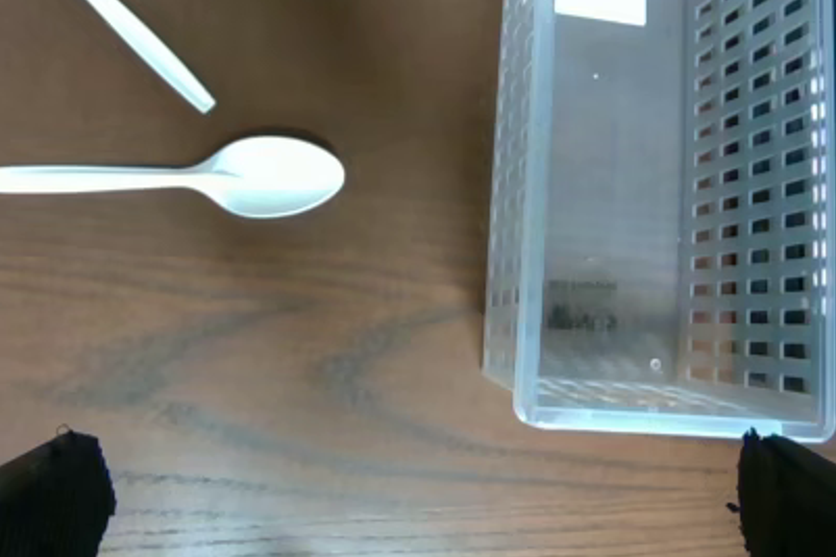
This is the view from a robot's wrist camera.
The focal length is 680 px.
The white perforated container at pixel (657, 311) sideways from the fingers: how far? Answer in a sentence. -> The lateral move that lines the hand up with the white perforated container is 5 inches to the right.
Which way is the white plastic utensil at pixel (269, 178), left or right of the gripper jaws? Answer in a sentence. -> With respect to the fingers, the white plastic utensil at pixel (269, 178) is located on the left.
Alignment to the spoon handle at pixel (149, 46), two components please: lateral and vertical. Answer in a sentence. -> Lining up the fingers on the spoon handle at pixel (149, 46) means moving them 5 inches to the left and 0 inches up.
